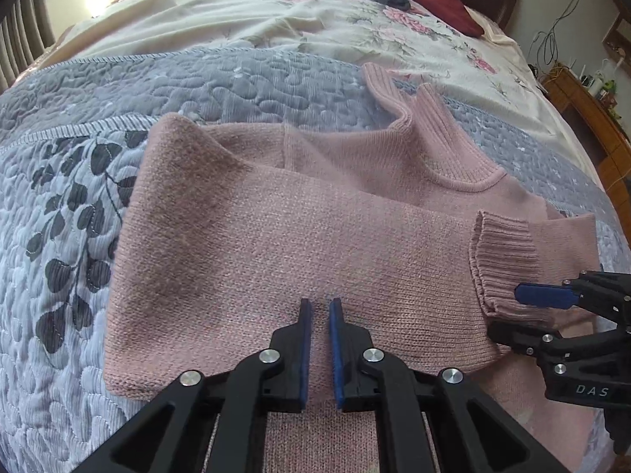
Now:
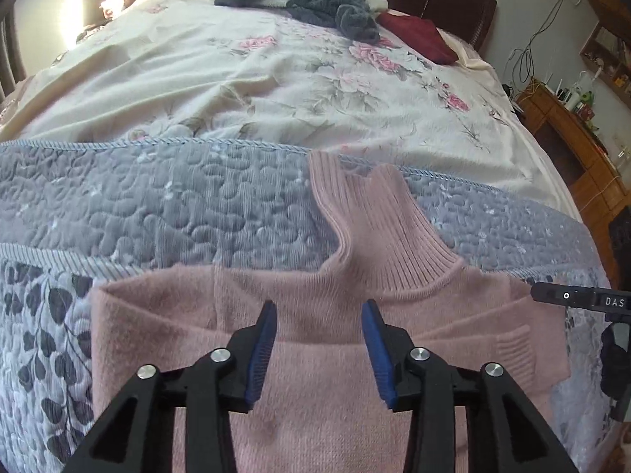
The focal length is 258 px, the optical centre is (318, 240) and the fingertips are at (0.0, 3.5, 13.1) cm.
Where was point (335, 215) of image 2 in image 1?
[393, 100]
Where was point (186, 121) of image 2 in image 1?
[247, 38]
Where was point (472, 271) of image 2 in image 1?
[513, 181]
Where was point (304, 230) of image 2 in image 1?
[363, 119]
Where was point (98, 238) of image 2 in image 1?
[162, 102]
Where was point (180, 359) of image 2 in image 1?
[242, 190]
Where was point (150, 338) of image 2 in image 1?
[212, 163]
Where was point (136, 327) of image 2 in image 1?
[201, 147]
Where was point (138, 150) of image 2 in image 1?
[201, 54]
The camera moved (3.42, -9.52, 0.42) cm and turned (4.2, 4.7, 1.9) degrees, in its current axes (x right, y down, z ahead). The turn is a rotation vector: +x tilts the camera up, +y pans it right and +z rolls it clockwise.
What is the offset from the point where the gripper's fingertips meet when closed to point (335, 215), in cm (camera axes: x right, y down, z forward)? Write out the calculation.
In image 1: (393, 100)
Lens distortion: too large to triangulate
Depth: about 21.6 cm
Right of the camera = (x - centre x) * depth / focal length = (335 - 318) * 21.6 / 258 = 1.4 cm
Down from the camera = (y - centre y) * depth / focal length = (215 - 240) * 21.6 / 258 = -2.1 cm
From the fingertips = (right, down, depth) - fingertips = (1.4, -2.1, 21.6) - (0.0, 3.5, 13.1) = (1.4, -5.6, 8.5) cm
Between the fingers? no
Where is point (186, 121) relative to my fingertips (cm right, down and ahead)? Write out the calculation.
In image 1: (247, 38)
Lens distortion: too large to triangulate
Depth: about 24.5 cm
Right of the camera: about -15.3 cm
Down from the camera: about -13.6 cm
From the fingertips = (right, down, depth) - fingertips = (-15.3, -13.6, 24.5) - (0.0, 3.5, 13.1) = (-15.3, -17.1, 11.4) cm
Between the fingers? no
